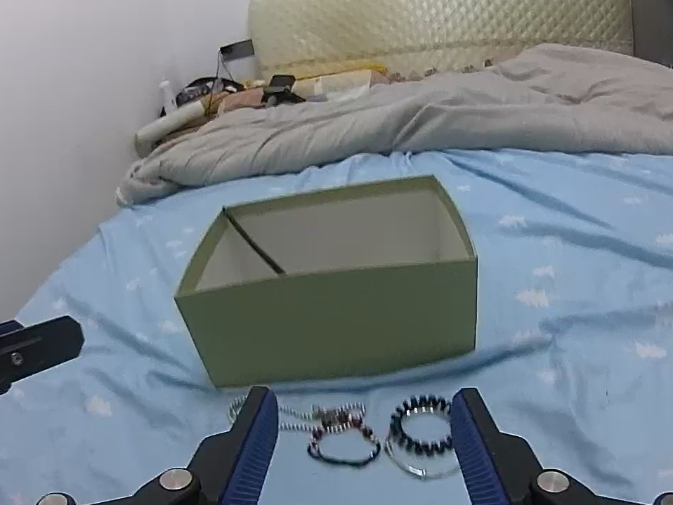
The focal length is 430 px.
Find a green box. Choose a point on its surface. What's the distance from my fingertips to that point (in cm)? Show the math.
Where the fingertips would meet: pixel (363, 405), depth ~ 12.9 cm
Green box: pixel (376, 288), depth ~ 32.5 cm
Forward = object depth - fingertip depth = 32.5 - 12.9 = 19.6 cm
Right of the fingertips ~ 1.1 cm
Down from the fingertips ~ -3.5 cm
Distance = sqrt(forward**2 + right**2 + down**2) = sqrt(19.6**2 + 1.1**2 + (-3.5)**2) = 19.9 cm
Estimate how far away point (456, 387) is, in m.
0.344
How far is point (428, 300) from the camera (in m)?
0.329
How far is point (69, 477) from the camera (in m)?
0.297
